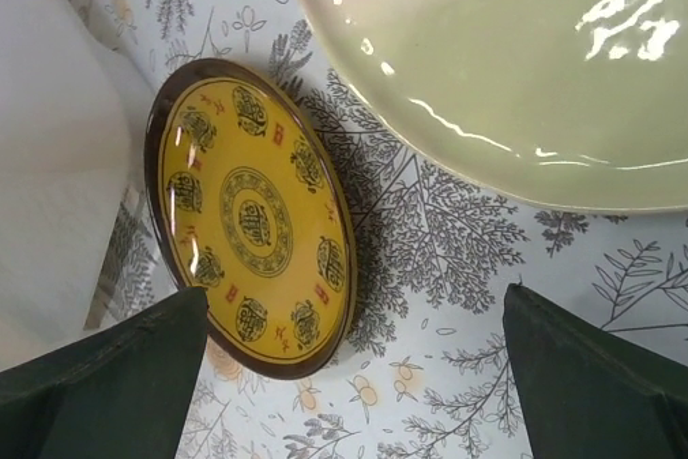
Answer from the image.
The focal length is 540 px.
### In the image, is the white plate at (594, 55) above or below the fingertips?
above

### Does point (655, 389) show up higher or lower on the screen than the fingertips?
lower

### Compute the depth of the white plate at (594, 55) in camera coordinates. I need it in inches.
roughly 5.3in

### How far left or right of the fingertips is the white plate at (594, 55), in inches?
right by 2.4in

